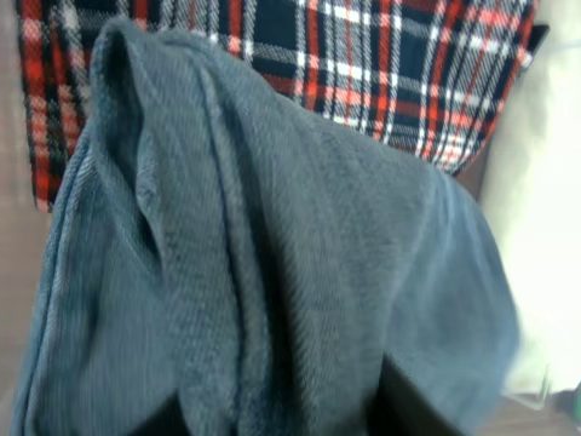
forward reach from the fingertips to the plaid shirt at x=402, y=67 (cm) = 13.3
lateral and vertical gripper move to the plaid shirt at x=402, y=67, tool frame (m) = right by 0.049, up by 0.055
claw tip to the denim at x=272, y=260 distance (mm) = 27
